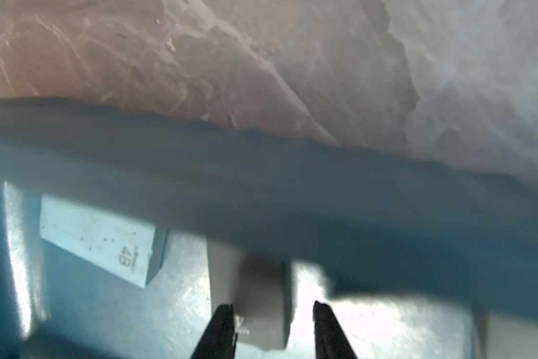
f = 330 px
Horizontally in the camera view, the space between the grey eraser at [261, 300] and the light blue eraser at [102, 242] lies on which side of the light blue eraser at [102, 242], right or left?
Right
For a loop over y counting down from height-1 in top-left-origin pixel coordinates, which is reached first, the grey eraser at [261, 300] or the light blue eraser at [102, 242]?
The grey eraser
If I want to set a napkin beside the grey eraser at [261, 300] on the side facing the light blue eraser at [102, 242], which side of the grey eraser at [261, 300] is that in the image, right or left?
Left
